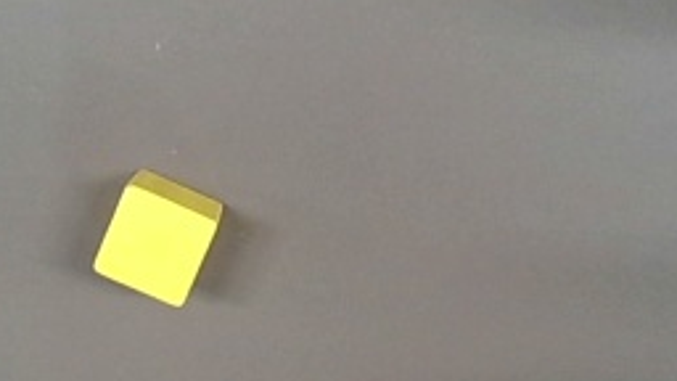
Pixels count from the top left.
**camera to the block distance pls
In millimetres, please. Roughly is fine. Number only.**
513

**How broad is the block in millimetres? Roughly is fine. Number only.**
50

